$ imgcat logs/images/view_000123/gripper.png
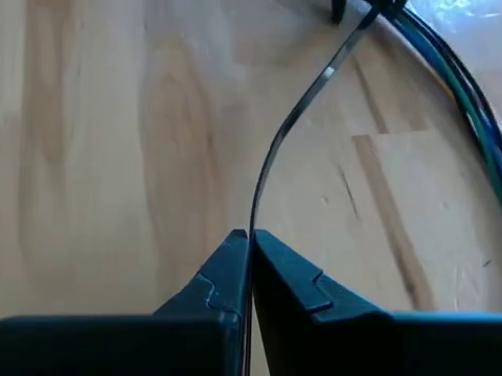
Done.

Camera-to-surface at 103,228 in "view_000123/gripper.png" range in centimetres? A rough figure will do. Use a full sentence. Along the camera's viewing axis, the surface at 103,228 in "view_000123/gripper.png" is 11 cm out.
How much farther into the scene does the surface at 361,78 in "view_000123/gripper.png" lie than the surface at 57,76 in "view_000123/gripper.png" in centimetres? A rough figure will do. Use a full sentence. The distance from the camera to the surface at 361,78 in "view_000123/gripper.png" minus the distance to the surface at 57,76 in "view_000123/gripper.png" comes out to 4 cm.
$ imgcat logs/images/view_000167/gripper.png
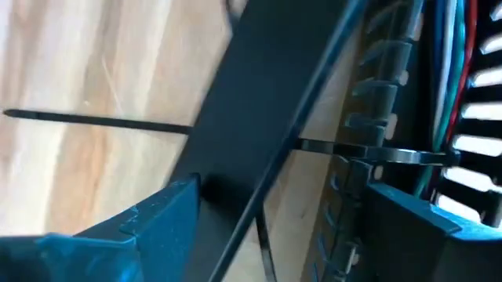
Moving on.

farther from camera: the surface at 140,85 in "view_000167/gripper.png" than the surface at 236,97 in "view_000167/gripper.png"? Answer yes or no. yes
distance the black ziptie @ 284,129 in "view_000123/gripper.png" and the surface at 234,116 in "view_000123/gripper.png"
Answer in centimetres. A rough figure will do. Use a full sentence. The surface at 234,116 in "view_000123/gripper.png" lies at a distance from the black ziptie @ 284,129 in "view_000123/gripper.png" of about 2 cm.
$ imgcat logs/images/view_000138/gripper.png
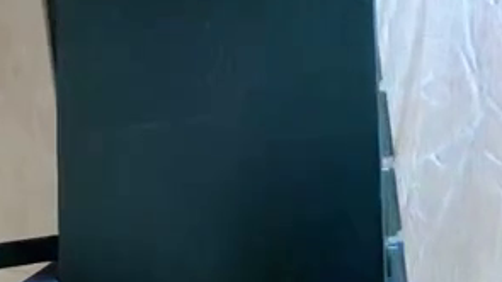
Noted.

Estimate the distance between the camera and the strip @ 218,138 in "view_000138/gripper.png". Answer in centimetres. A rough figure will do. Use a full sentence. The photo places the strip @ 218,138 in "view_000138/gripper.png" at a depth of 9 cm.
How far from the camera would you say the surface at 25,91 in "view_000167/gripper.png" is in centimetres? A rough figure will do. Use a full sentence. The z-distance from the camera to the surface at 25,91 in "view_000167/gripper.png" is 15 cm.
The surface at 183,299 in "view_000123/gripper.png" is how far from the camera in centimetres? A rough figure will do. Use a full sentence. From where the picture was taken, the surface at 183,299 in "view_000123/gripper.png" is about 6 cm away.
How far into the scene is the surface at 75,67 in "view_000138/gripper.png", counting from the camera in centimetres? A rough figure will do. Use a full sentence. Measured from the camera, the surface at 75,67 in "view_000138/gripper.png" is 9 cm away.
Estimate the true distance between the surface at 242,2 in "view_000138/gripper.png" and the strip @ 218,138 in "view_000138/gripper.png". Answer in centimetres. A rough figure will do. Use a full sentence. From the surface at 242,2 in "view_000138/gripper.png" to the strip @ 218,138 in "view_000138/gripper.png" it is 2 cm.
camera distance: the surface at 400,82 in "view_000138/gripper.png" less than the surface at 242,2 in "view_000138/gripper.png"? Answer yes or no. no
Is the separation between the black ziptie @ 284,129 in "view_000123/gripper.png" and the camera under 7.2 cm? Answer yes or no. no
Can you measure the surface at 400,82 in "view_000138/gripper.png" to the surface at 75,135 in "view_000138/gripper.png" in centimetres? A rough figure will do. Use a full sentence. The surface at 400,82 in "view_000138/gripper.png" and the surface at 75,135 in "view_000138/gripper.png" are 9 cm apart.
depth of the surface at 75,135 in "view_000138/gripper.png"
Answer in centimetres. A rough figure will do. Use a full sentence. Looking through the camera, the surface at 75,135 in "view_000138/gripper.png" is about 9 cm away.
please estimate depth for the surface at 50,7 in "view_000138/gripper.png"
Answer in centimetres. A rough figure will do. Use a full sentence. The surface at 50,7 in "view_000138/gripper.png" appears at a camera distance of 15 cm.
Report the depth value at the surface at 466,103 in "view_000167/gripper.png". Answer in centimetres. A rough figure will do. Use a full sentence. The photo places the surface at 466,103 in "view_000167/gripper.png" at a depth of 12 cm.
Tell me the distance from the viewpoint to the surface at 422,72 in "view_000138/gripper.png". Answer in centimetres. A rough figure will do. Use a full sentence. The surface at 422,72 in "view_000138/gripper.png" appears at a camera distance of 15 cm.
